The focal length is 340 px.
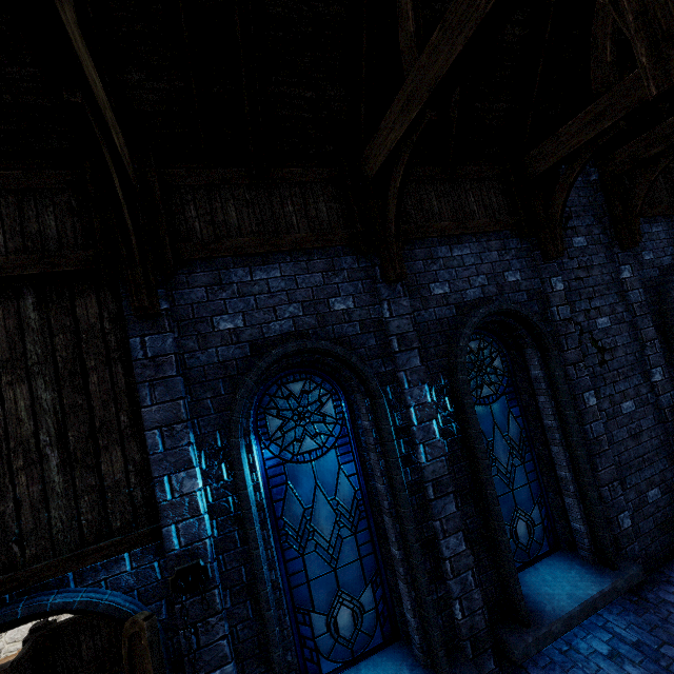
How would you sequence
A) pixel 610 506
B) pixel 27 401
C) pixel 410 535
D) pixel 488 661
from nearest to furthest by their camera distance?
pixel 27 401, pixel 410 535, pixel 488 661, pixel 610 506

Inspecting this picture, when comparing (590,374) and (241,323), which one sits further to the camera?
(590,374)

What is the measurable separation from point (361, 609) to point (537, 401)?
3.93 m

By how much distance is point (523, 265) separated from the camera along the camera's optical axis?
18.2 feet

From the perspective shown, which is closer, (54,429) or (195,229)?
(54,429)

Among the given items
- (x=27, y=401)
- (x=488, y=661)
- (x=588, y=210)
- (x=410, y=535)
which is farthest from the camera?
(x=588, y=210)

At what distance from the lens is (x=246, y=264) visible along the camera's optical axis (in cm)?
409

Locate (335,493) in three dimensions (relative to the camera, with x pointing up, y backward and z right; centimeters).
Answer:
(-205, -441, -2)

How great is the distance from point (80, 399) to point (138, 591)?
2.00 m

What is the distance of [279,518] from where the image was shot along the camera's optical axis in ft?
13.6

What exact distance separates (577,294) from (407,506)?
15.5 ft

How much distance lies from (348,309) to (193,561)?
10.6 feet

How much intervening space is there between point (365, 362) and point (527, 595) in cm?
399

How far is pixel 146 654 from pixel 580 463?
5.69 meters

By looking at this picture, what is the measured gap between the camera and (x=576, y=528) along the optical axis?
5.14 metres

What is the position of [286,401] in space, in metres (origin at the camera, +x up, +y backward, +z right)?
(-0.84, -4.39, -0.65)

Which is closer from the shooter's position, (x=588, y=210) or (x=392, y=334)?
(x=392, y=334)

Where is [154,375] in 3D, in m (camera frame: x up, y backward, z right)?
(-0.40, -3.54, -1.92)

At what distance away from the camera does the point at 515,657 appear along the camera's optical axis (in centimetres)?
404

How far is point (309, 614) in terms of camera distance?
409cm

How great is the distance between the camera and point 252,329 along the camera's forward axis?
13.1 ft

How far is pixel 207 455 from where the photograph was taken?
3.65 metres

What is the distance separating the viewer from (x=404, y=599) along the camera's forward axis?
4.12 metres
